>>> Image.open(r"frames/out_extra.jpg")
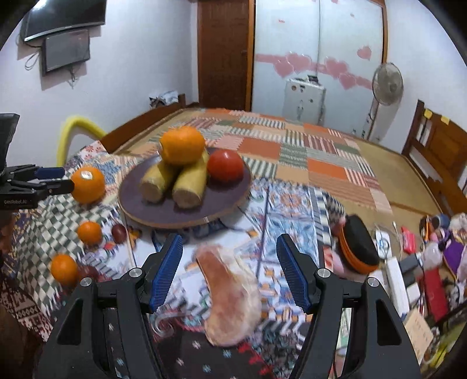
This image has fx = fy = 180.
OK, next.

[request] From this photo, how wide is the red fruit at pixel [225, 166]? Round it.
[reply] about 5 centimetres
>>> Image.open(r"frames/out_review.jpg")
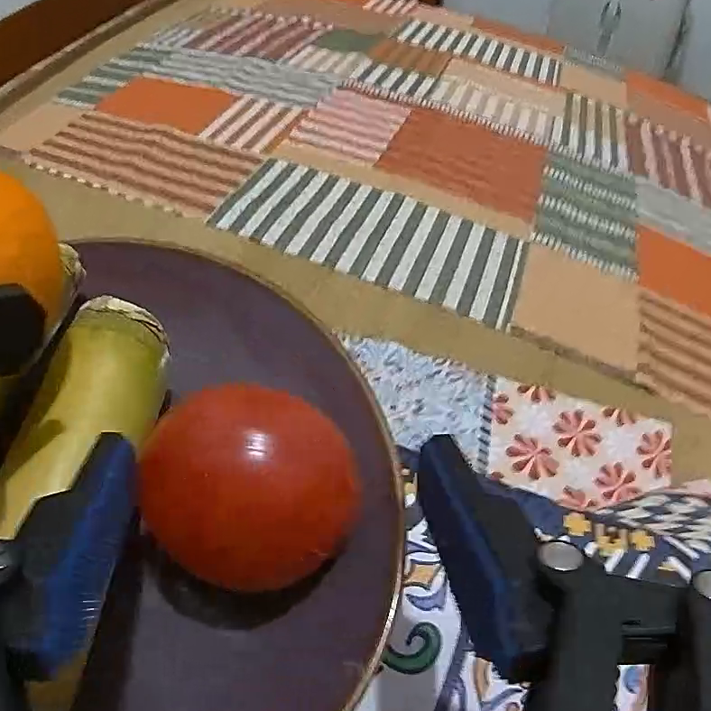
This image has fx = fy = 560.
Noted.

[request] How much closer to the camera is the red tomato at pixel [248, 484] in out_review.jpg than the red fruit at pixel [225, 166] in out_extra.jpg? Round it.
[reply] 13 centimetres
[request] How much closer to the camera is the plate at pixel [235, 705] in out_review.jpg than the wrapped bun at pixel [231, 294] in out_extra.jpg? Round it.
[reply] 3 centimetres
